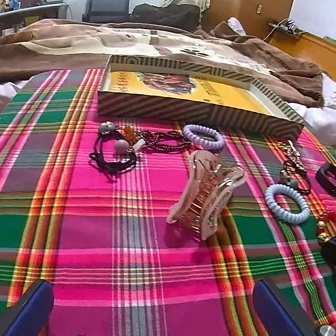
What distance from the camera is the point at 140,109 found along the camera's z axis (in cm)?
31.0

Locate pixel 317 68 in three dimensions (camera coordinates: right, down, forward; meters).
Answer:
(0.892, -0.644, 1.149)

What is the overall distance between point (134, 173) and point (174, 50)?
3.214 feet

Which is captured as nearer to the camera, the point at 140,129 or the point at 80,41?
the point at 140,129

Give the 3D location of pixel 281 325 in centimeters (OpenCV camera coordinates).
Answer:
(4.8, 6.1, 7.4)

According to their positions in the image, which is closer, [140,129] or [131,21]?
[140,129]

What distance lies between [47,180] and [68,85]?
256 mm

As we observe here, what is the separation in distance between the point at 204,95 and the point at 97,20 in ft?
7.77

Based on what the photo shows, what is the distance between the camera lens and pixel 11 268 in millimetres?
127

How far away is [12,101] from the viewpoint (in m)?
0.32

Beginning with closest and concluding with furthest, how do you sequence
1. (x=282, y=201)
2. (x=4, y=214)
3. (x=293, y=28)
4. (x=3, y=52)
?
(x=4, y=214) < (x=282, y=201) < (x=3, y=52) < (x=293, y=28)

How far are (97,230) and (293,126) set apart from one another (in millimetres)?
336

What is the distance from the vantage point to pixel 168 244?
0.558 feet

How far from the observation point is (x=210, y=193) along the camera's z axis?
17.0cm

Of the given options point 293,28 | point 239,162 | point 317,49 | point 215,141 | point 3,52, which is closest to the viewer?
point 239,162

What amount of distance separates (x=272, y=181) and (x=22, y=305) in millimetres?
265

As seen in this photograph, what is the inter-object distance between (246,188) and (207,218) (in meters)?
0.10

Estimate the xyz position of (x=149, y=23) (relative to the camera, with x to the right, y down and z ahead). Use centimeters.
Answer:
(-15.5, -143.7, 203.7)

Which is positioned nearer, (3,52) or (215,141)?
(215,141)

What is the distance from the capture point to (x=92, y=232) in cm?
16.5

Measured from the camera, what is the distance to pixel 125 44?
0.91m

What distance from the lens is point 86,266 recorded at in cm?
14.3

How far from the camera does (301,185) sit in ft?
0.89
